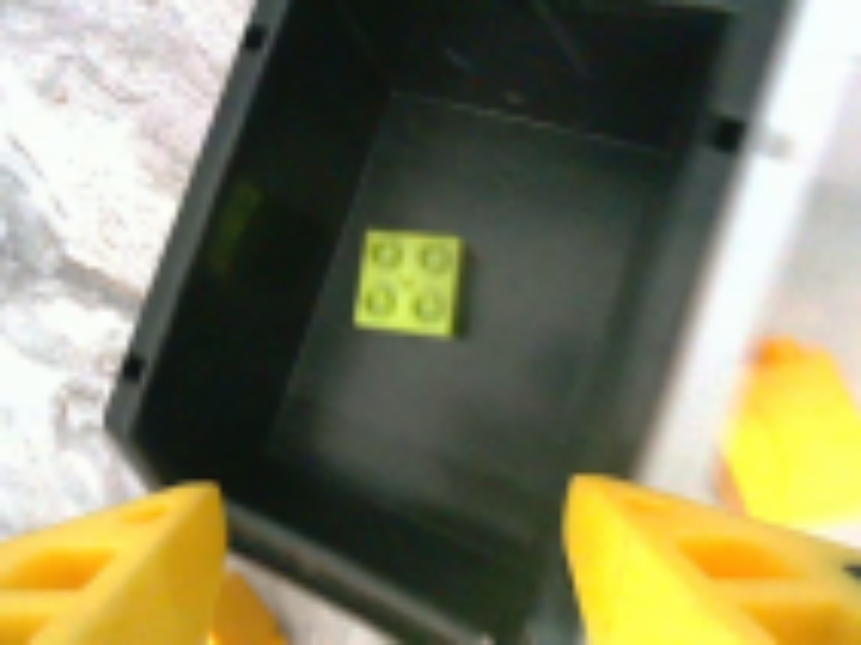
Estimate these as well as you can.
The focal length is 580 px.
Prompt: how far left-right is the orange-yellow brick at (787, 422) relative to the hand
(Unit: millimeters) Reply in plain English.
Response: Just about 95 millimeters to the right.

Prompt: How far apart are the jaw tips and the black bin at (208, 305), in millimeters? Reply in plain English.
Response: About 86 millimeters.

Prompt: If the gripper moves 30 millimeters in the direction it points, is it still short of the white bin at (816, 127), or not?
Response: Yes

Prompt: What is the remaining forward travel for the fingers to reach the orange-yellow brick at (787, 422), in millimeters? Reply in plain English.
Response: The orange-yellow brick at (787, 422) is 41 millimeters ahead.

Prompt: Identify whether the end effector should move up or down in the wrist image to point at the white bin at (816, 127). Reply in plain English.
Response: Direction: up.

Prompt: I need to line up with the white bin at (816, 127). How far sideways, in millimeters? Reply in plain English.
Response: 80 millimeters to the right to line up with the white bin at (816, 127).

